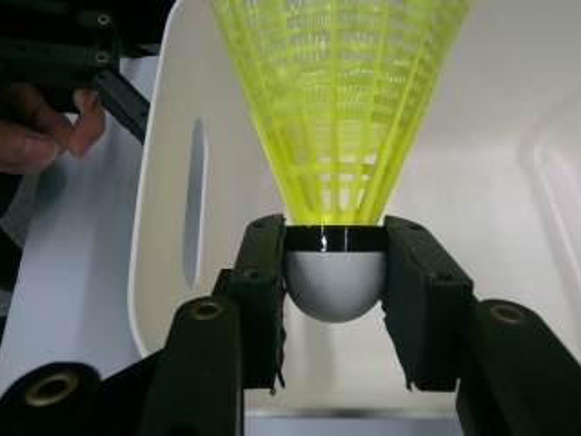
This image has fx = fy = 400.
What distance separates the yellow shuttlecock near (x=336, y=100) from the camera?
8.7 cm
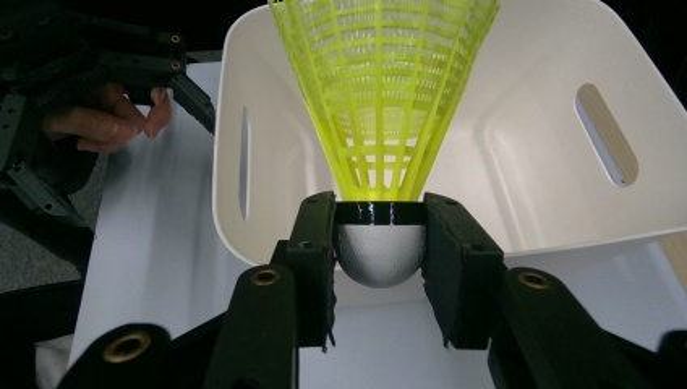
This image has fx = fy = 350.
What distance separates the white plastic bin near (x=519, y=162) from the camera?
33.4 cm
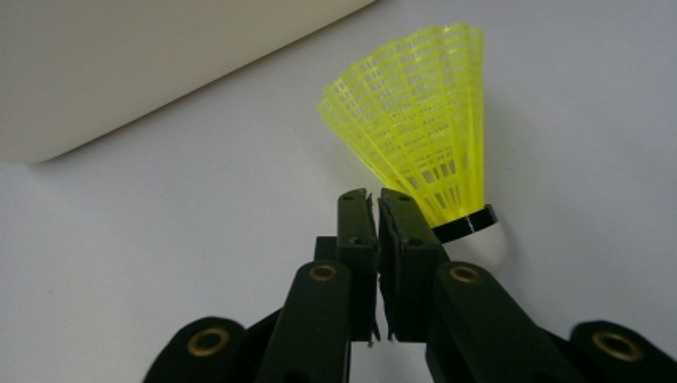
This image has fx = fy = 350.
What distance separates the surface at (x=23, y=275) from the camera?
16.2 cm
